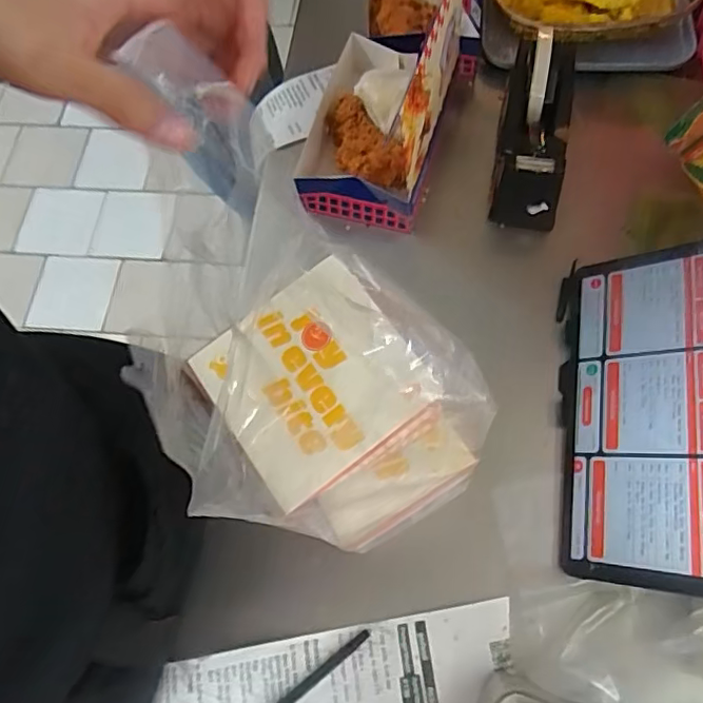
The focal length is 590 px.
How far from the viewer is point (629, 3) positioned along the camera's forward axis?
526mm

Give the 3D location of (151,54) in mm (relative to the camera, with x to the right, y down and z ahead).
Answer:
(-75, -114, 226)

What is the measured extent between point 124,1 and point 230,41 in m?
0.051

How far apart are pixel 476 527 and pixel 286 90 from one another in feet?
1.531

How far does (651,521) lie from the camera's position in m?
0.398

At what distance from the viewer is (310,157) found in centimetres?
58.8

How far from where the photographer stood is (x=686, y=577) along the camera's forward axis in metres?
0.373

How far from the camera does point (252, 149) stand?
0.591 m

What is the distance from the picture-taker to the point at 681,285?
1.412 ft

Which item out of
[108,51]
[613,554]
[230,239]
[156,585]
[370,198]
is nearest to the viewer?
[108,51]

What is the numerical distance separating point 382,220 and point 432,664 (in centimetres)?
36.1

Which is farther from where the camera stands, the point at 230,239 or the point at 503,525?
the point at 230,239

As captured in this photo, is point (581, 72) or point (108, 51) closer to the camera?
point (108, 51)

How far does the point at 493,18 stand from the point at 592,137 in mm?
160

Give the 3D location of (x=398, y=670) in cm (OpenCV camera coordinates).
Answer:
(3.6, 22.4, 43.1)

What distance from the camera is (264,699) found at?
17.25 inches

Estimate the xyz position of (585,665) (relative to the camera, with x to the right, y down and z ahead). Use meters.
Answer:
(0.163, 0.216, 0.409)

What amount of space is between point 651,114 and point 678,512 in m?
0.400

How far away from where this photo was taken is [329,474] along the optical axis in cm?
32.3

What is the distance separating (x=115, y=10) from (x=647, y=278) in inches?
15.93

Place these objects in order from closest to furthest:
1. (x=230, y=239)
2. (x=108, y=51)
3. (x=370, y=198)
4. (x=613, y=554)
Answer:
(x=108, y=51) → (x=613, y=554) → (x=370, y=198) → (x=230, y=239)

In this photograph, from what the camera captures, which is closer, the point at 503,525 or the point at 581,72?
the point at 503,525

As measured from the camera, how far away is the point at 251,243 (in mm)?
670
